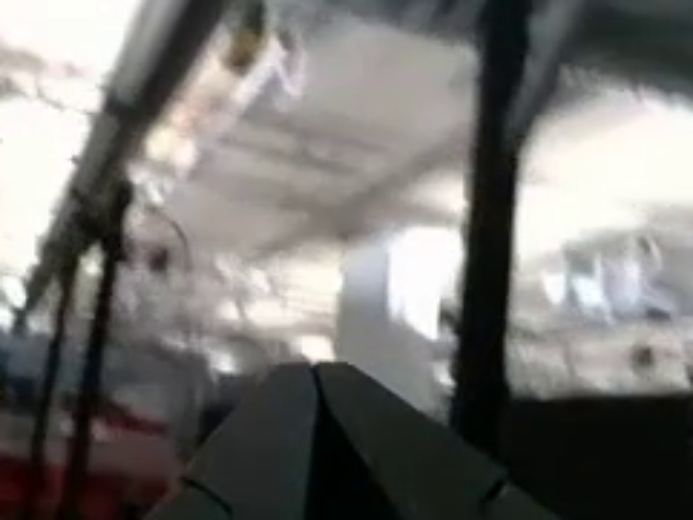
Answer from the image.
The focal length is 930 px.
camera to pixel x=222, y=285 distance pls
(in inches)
Approximately 237.3 in
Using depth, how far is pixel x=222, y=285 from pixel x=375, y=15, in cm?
Approximately 352.6 cm
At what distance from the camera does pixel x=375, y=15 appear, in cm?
Approximately 273.3 cm
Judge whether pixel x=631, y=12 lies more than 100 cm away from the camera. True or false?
True
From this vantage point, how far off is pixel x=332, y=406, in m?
Approximately 0.092 m
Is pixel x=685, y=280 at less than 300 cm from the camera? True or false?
False
